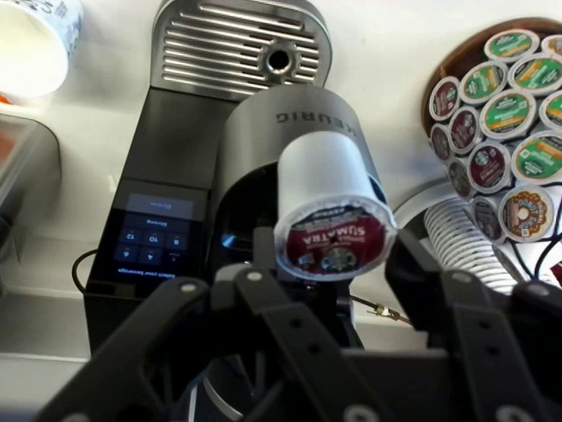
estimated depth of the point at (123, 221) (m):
0.34
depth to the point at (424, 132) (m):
0.62
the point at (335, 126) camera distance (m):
0.29
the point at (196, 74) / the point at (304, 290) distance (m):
0.30
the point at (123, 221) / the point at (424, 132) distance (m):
0.44
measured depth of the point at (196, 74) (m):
0.49
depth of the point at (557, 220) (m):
0.36
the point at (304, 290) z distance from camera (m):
0.32
